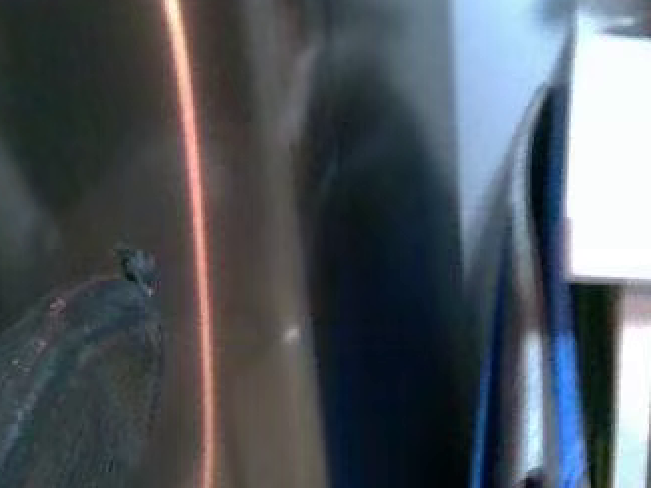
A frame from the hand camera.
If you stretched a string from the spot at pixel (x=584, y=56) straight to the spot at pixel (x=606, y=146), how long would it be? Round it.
9 in

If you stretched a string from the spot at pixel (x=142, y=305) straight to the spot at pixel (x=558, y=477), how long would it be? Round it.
11 in

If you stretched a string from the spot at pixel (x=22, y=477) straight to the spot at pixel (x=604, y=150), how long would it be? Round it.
16 in

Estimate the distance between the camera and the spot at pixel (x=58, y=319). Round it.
3 in

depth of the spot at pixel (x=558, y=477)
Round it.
14 in

